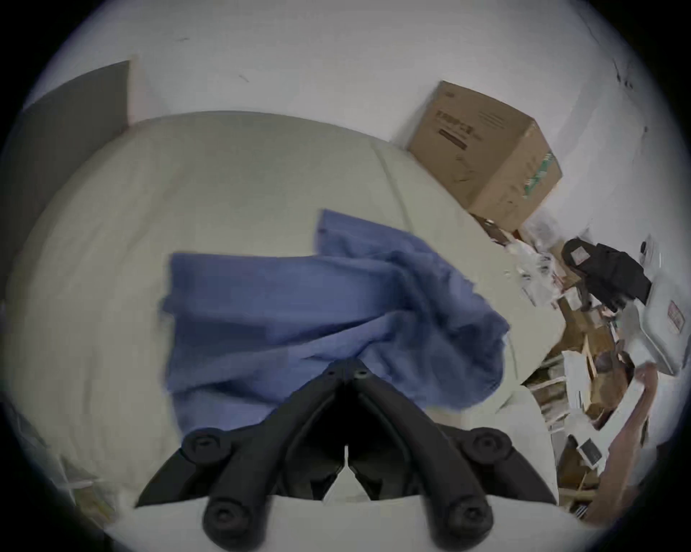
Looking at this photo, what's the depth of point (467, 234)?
54.4 cm, roughly.
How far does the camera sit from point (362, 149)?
I'd estimate 67.7 cm.
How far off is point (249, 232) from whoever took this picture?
The camera is 26.1 cm from point (249, 232).
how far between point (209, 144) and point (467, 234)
Roughly 77.2 cm.
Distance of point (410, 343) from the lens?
23.8 cm.
